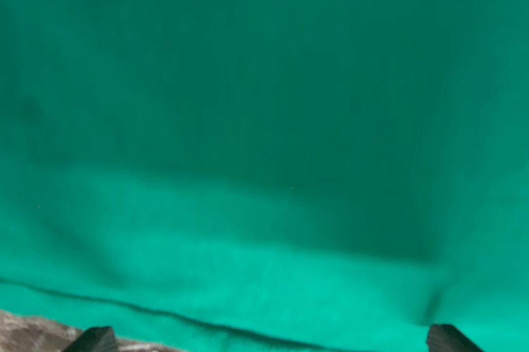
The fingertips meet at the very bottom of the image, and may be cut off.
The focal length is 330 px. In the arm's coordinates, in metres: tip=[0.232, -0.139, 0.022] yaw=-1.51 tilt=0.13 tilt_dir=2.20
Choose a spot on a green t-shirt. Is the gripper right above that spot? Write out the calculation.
Green t-shirt: pixel (260, 68)
Where the gripper would land: (273, 303)
Offset right in the picture ≈ -0.003 m
Offset up in the picture ≈ 0.072 m
Picture right, in the arm's axes = (cos(yaw), sin(yaw)) = (cos(-1.51), sin(-1.51)) = (0.061, -0.998)
Picture up, in the arm's axes = (-sin(yaw), cos(yaw)) = (0.998, 0.061)
Move = offset right × picture right + offset up × picture up = -0.003 × (0.061, -0.998) + 0.072 × (0.998, 0.061) = (0.072, 0.007) m
New position = tip + move = (0.232, -0.139) + (0.072, 0.007) = (0.304, -0.132) m
Length of the move = √(0.072² + 0.007²) = 0.072 m
Lined up (within 0.02 m)? 0.072 ≥ 0.02, so no
